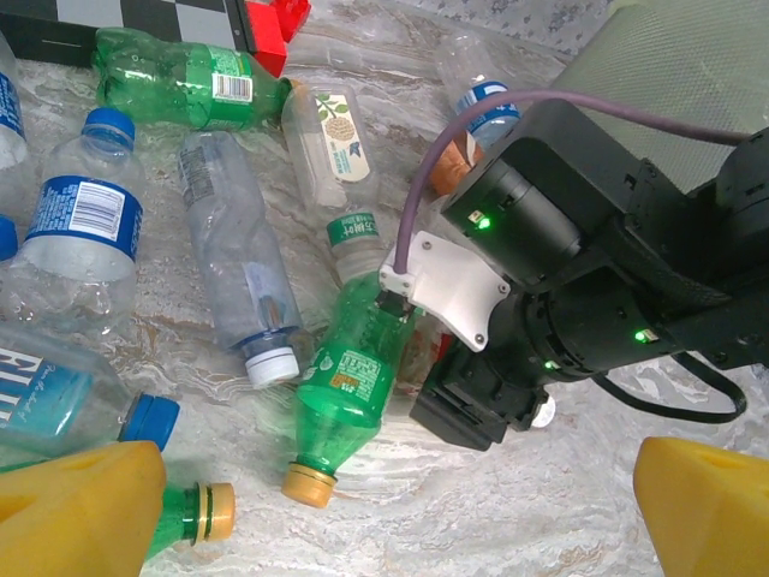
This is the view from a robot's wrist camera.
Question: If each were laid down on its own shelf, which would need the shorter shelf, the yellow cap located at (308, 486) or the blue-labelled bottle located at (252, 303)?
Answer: the yellow cap

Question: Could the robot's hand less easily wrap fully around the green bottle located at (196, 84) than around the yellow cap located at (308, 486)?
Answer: yes

